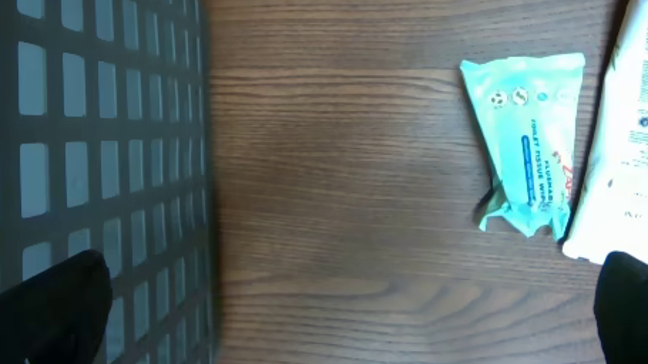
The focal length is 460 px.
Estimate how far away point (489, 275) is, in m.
0.343
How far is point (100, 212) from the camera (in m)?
0.203
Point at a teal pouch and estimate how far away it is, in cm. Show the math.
Position in the image: (521, 88)
Edges: (522, 57), (532, 235)
Size in the image = √((532 − 522)² + (235 − 57)²) = 178 px
Actual size ≈ 12.3 cm
Depth = focal length × actual size / size in the image = 460 × 12.3 / 178 = 31.8 cm
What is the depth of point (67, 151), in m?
0.182
